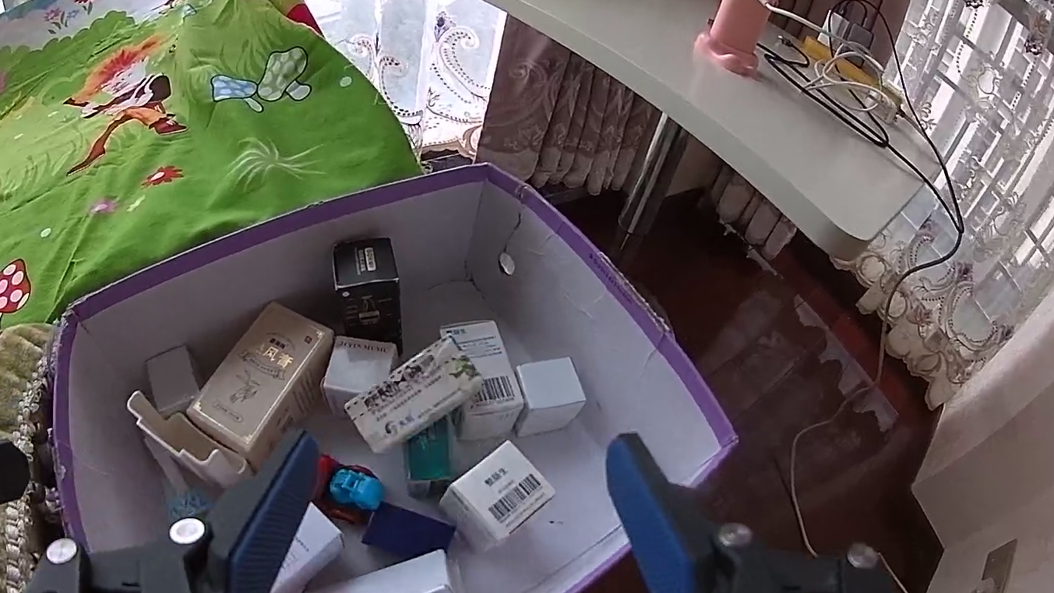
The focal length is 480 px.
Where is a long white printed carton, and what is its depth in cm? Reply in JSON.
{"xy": [413, 396], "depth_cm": 26.6}
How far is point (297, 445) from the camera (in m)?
0.099
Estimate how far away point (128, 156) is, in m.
0.316
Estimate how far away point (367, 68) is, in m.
0.789
